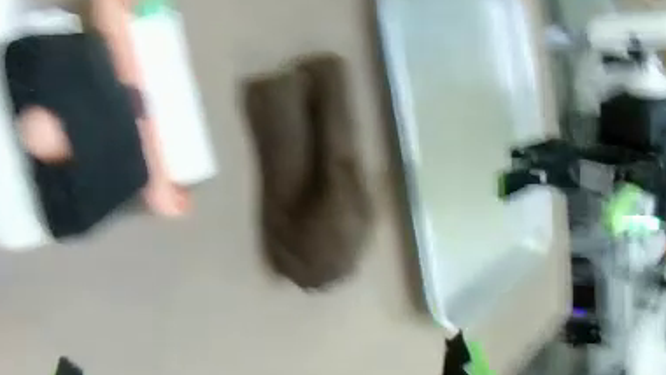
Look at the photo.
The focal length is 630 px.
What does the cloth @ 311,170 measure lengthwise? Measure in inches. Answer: 6.8 in
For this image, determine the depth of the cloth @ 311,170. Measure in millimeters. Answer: 460 mm
